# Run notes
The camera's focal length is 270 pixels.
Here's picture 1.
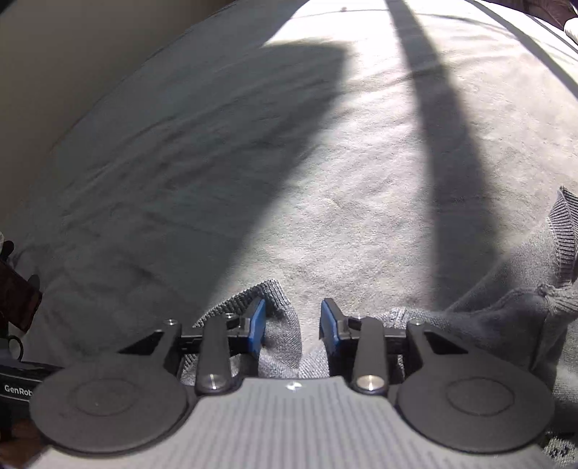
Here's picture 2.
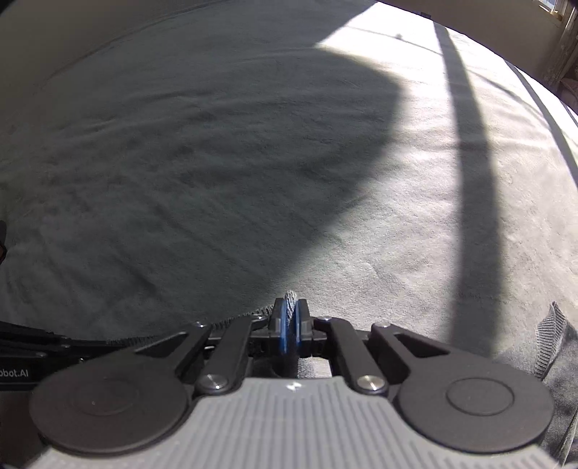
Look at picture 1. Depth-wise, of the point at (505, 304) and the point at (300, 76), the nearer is the point at (505, 304).
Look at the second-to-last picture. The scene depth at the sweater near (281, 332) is 14.1 centimetres.
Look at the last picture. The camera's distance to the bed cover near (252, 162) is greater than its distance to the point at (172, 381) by 19.3 centimetres.
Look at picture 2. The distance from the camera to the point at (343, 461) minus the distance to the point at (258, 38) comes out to -39.6 centimetres.
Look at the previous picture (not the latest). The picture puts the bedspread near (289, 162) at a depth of 23.7 centimetres.
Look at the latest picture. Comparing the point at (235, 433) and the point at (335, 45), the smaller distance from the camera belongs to the point at (235, 433).
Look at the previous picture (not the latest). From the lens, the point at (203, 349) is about 7.2 centimetres away.
